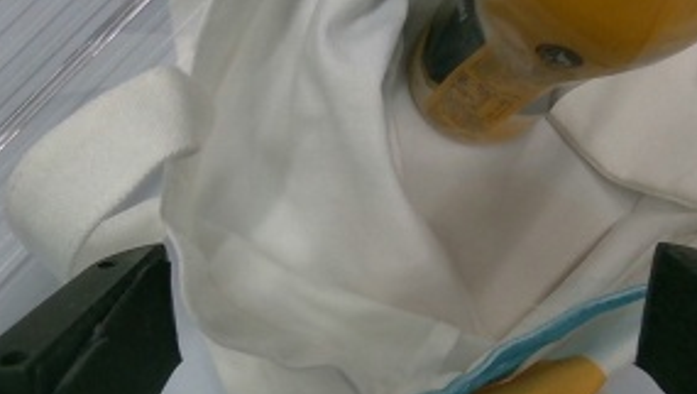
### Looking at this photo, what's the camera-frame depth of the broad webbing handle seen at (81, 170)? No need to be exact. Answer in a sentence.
The z-distance from the camera to the broad webbing handle seen at (81, 170) is 5 inches.

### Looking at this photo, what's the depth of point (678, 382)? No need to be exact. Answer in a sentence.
The z-distance from the camera to point (678, 382) is 3 inches.

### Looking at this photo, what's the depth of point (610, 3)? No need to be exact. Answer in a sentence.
The z-distance from the camera to point (610, 3) is 4 inches.

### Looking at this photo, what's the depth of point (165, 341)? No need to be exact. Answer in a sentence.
The z-distance from the camera to point (165, 341) is 3 inches.

